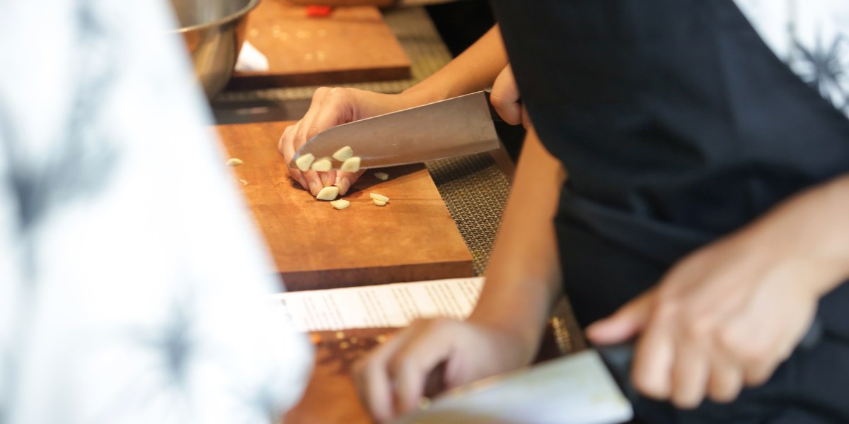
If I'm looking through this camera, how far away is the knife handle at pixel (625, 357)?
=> approx. 88.7 centimeters
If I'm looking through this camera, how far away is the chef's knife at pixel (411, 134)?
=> approx. 126.9 centimeters
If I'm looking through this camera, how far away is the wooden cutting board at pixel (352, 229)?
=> approx. 116.9 centimeters
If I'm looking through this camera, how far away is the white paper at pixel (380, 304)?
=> approx. 108.1 centimeters
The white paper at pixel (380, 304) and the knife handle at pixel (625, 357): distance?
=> approx. 26.5 centimeters
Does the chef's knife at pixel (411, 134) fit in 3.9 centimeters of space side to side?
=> no
